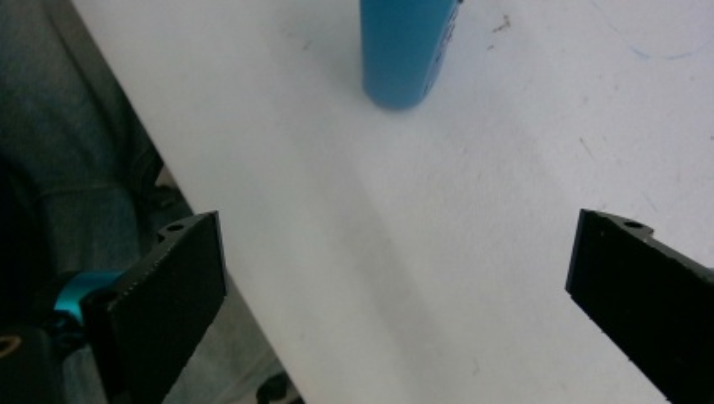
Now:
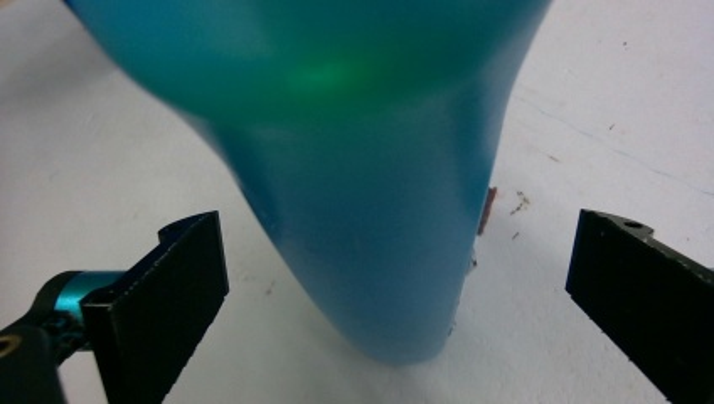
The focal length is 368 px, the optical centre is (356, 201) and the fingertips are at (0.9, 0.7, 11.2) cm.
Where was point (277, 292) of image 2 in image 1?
[311, 49]
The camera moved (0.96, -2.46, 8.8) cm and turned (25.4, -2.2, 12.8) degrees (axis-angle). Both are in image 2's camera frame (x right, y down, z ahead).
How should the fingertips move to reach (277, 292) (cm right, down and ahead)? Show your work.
Same point in image 1: (311, 49)
Lens distortion: small
Without the rotation = (311, 49) rotated by (-25.4, 2.2, -12.8) degrees = (315, 230)
Shift in y = 230 - 292 = -62 px
Pixels from centre = 230 - 201 = 29 px
Depth = (focal length * move down - pixels from centre * move ahead) / shift = (368 * (-2.46) - 29 * 8.8) / (-62) = (-905.28 - 255.2) / (-62) = -1160.48 / (-62) = 18.7 cm
Right of the camera = (x - centre x) * depth / focal length = (277 - 356) * 18.7 / 368 = -4.0 cm
Down from the camera = (y - centre y) * depth / focal length = (292 - 201) * 18.7 / 368 = 4.6 cm
Offset = (right, down, depth) - fingertips = (-4.0, 4.6, 18.7) - (0.9, 0.7, 11.2) = (-4.9, 3.9, 7.5) cm
If I closed now, would that point be between the fingertips? no
